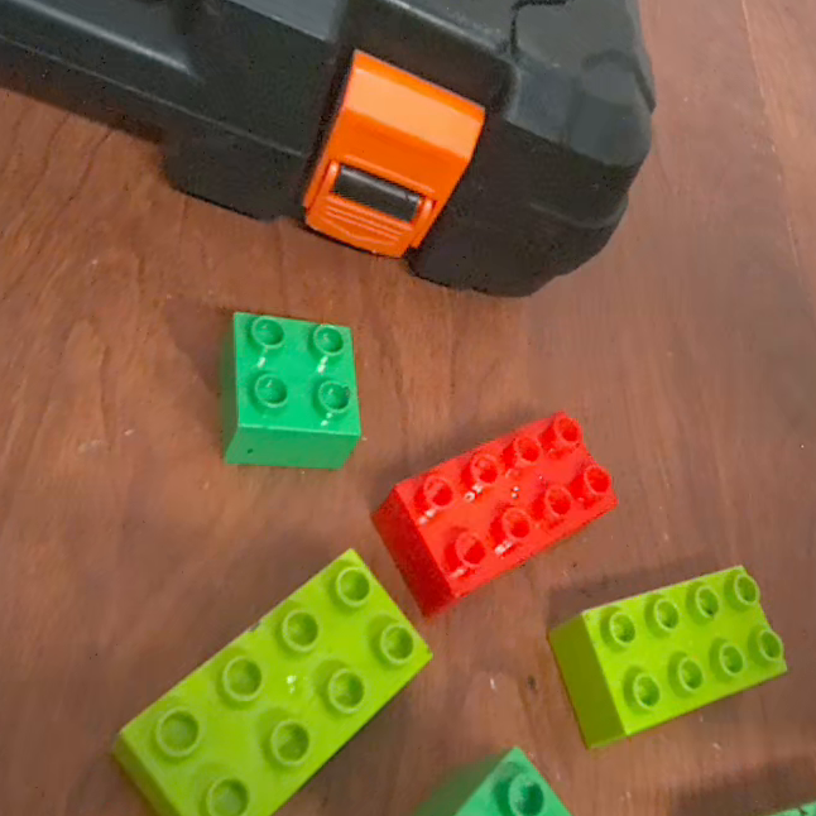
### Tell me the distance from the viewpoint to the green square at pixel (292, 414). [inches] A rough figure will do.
approx. 8 in

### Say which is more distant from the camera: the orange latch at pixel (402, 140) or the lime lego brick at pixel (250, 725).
the orange latch

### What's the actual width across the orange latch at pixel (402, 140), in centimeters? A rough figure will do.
approx. 4 cm

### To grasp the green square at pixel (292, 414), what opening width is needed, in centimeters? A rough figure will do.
approx. 3 cm

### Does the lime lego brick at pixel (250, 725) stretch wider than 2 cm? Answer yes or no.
yes

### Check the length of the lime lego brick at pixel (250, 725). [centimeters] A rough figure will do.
approx. 6 cm

